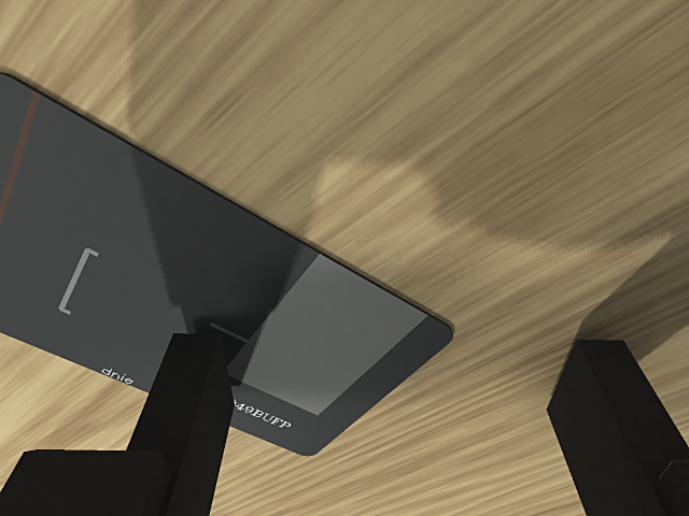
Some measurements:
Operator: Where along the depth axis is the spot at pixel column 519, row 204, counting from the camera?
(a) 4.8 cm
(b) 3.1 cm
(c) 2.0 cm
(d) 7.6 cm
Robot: (d)
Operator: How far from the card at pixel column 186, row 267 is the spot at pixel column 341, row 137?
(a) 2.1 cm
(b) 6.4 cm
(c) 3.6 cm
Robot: (c)
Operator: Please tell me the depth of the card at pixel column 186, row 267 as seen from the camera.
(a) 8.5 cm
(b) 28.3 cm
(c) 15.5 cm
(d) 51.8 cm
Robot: (a)
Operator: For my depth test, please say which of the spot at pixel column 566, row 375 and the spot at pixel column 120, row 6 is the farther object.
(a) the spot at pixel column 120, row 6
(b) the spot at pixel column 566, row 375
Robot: (b)
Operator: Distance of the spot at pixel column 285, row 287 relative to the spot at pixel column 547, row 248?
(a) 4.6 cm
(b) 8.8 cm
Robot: (a)
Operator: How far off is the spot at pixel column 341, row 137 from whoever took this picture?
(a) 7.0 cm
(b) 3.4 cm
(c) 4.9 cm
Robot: (a)
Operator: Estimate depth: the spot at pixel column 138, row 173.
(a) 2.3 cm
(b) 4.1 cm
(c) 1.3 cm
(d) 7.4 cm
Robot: (d)
